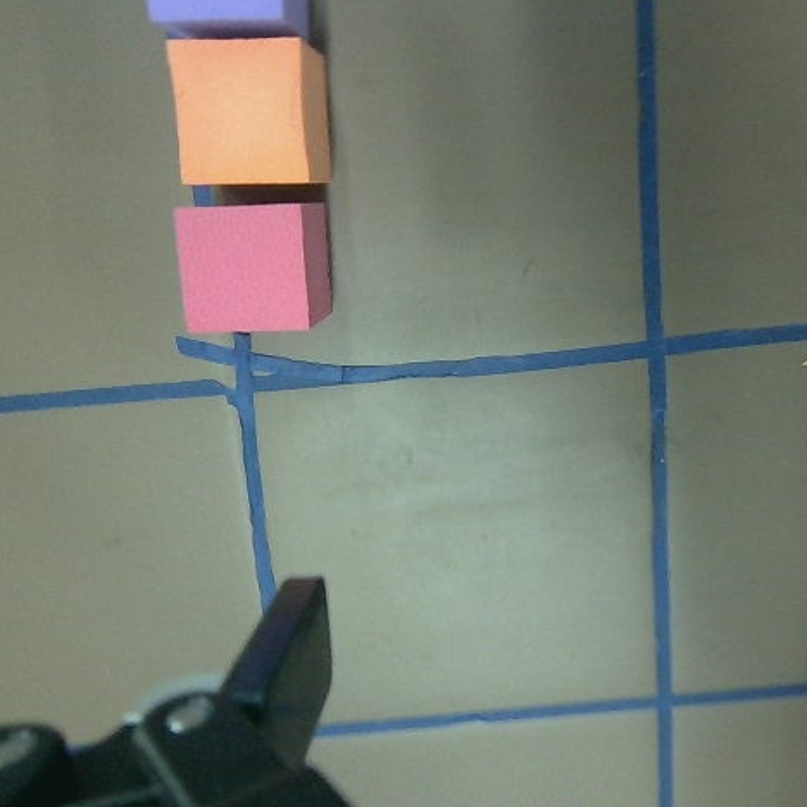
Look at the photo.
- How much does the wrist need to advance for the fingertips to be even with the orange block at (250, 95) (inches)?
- ~9.1 in
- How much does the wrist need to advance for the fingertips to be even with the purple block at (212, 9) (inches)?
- ~8.5 in
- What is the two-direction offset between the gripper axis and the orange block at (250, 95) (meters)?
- Left: 0.134 m, up: 0.126 m
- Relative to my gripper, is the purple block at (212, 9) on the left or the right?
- Left
